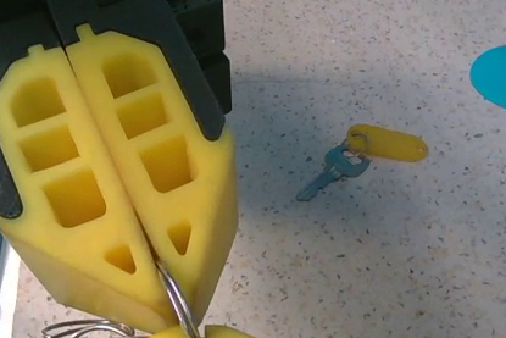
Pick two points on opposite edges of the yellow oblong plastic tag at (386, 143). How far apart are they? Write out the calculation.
Physical size ≈ 4.9 cm
Endpoints: (348, 136), (428, 152)
Size in pixels = √((428 - 348)² + (152 - 136)²) = 82 px
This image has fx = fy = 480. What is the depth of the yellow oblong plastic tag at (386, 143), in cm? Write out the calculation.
Depth = focal length · physical size / size in pixels = 480 · 4.9 / 82 = 28.7 cm
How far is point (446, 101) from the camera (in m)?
0.32
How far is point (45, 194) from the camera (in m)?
0.10
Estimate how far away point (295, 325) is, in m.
0.24
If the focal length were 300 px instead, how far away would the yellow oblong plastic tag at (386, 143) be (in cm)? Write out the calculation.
Depth = focal length · physical size / size in pixels = 300 · 4.9 / 82 = 17.9 cm
